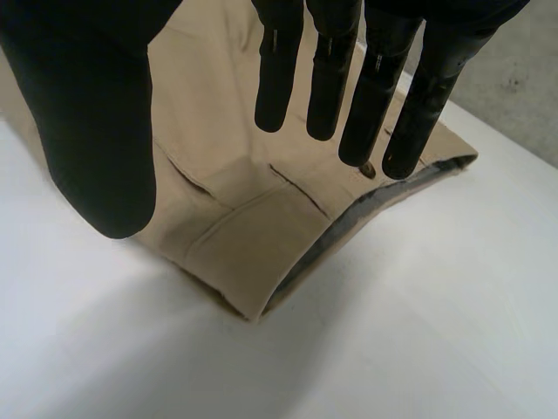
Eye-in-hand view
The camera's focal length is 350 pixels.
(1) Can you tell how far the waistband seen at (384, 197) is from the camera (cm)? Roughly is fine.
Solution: Somewhere near 29 centimetres.
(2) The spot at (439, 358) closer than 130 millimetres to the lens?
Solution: No.
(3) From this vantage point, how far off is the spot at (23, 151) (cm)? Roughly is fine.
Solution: The camera is 20 centimetres from the spot at (23, 151).
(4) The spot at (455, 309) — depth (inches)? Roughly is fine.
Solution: Maybe 9 inches.
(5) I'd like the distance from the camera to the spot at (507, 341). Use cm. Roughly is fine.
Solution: The depth is 22 centimetres.
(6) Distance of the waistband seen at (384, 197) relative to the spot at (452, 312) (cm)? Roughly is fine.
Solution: About 10 centimetres.
